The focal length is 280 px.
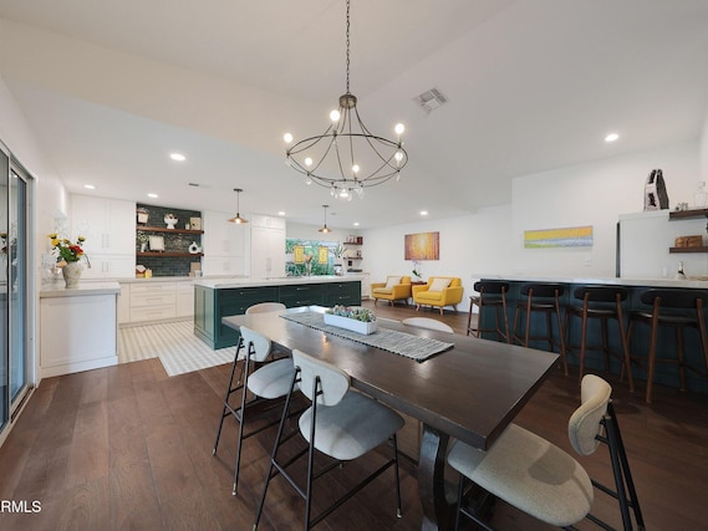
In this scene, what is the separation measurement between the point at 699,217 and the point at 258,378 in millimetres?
4228

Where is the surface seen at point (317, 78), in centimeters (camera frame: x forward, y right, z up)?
(304, -39, 200)

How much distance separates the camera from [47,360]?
2.85 meters

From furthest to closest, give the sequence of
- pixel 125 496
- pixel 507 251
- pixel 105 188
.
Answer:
pixel 507 251, pixel 105 188, pixel 125 496

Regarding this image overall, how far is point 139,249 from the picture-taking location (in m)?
5.75

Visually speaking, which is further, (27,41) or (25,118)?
(25,118)

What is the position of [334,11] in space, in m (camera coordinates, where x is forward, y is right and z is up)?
(2.21, -0.16, 1.98)

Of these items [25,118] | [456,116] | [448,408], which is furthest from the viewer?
[456,116]

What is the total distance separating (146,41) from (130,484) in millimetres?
3209

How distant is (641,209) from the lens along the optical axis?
3.82 meters

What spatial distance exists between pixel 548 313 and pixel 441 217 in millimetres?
4638

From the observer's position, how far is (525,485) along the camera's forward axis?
3.20 feet

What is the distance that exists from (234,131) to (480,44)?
8.62 feet

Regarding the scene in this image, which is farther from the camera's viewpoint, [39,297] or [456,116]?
[456,116]

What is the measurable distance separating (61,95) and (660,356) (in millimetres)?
5813

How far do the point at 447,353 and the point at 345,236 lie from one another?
27.2 ft

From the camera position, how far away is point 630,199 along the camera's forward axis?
3.89 meters

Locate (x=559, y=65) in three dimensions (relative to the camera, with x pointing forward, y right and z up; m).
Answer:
(2.87, 2.05, 2.00)

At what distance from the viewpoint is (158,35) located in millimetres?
2291

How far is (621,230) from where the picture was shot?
333cm

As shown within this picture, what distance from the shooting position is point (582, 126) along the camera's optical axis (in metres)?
3.52

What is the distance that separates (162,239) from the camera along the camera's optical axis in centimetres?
602

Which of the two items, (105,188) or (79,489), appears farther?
(105,188)
